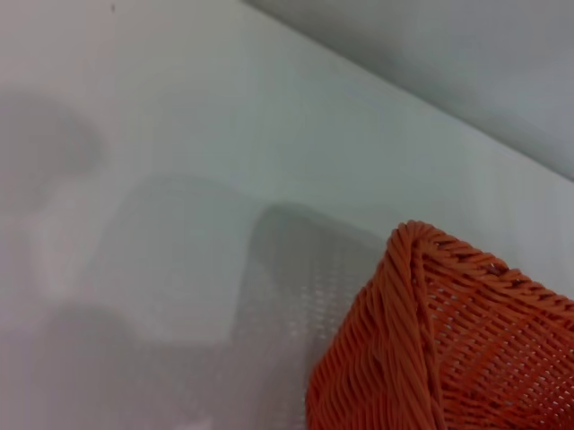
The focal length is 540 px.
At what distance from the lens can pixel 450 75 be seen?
0.414 meters

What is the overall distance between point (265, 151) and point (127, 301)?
0.398ft

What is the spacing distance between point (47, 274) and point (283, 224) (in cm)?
12.8

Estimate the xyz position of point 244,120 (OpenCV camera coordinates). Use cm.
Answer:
(-2.1, -5.7, 31.9)

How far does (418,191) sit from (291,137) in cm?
10.8

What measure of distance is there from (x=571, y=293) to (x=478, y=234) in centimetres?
11.9

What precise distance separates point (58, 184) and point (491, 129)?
36.5 cm

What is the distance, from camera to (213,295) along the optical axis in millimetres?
273

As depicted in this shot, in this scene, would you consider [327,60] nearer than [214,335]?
No

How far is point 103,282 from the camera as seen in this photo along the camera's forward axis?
0.246 m

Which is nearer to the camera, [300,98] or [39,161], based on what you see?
[39,161]

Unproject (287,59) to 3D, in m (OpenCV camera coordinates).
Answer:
(0.004, -0.102, 0.354)

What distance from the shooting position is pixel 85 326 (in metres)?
0.236

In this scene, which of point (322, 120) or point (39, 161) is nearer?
point (39, 161)

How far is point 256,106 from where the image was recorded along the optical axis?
1.073ft

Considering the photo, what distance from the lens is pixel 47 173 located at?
0.248 metres

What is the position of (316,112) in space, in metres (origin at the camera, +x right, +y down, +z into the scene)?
(0.023, -0.068, 0.353)

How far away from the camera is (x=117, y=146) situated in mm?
271

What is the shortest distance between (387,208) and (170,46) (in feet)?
0.553

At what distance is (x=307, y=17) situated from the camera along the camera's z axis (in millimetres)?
373

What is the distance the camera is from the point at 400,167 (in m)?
0.382
